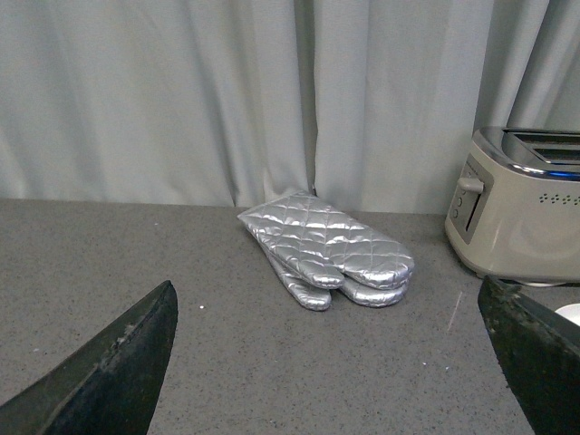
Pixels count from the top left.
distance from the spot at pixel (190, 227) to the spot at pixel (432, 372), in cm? About 43 cm.
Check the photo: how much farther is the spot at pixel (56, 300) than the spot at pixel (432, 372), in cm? About 8 cm.
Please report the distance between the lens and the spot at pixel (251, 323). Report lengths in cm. About 45 cm.
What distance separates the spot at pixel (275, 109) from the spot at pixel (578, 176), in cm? About 41 cm.
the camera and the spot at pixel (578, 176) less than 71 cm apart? Yes.
